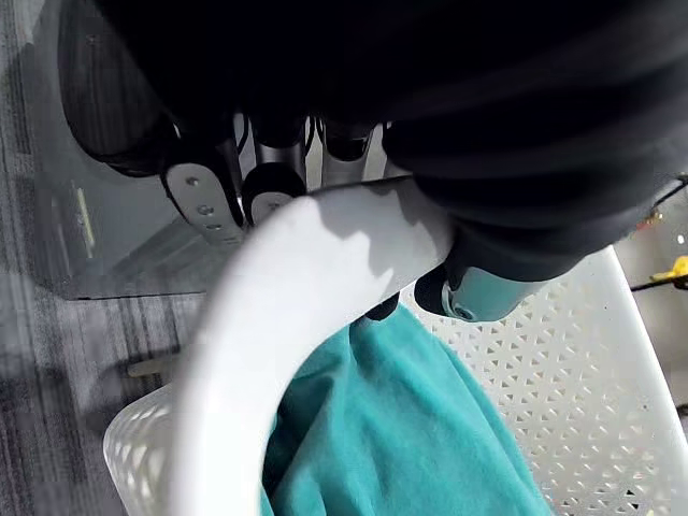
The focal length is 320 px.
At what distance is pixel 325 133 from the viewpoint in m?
0.088

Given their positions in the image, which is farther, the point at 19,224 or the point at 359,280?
the point at 19,224

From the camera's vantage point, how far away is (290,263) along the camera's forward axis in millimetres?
61

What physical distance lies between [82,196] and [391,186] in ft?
2.283

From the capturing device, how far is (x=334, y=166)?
95 mm

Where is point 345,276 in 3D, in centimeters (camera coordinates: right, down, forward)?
(-0.1, 0.2, 6.6)

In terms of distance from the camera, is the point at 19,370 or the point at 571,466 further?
the point at 19,370

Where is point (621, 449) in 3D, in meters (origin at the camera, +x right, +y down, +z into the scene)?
(0.191, 0.129, 0.230)

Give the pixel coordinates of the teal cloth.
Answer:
(397,430)

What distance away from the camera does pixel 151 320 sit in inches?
24.64

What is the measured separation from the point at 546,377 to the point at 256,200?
0.249 m

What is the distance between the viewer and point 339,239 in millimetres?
65

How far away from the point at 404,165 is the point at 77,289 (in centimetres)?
67.9

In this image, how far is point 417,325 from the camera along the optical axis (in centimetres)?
12.7

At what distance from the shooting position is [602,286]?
0.212 meters

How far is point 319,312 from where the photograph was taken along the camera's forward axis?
0.212 ft

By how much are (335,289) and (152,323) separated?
2.248 ft

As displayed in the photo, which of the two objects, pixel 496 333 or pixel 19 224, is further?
pixel 19 224
